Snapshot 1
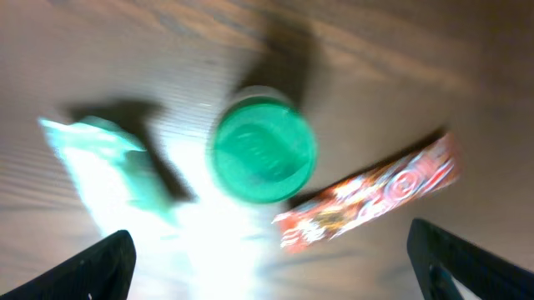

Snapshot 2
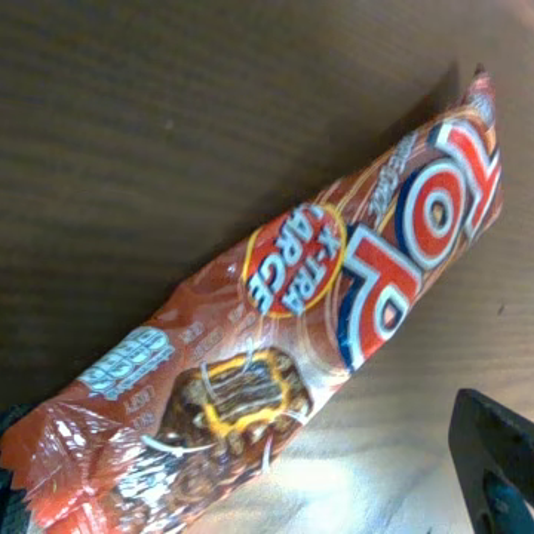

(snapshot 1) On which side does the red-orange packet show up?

right

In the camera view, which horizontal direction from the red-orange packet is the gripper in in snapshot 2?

right

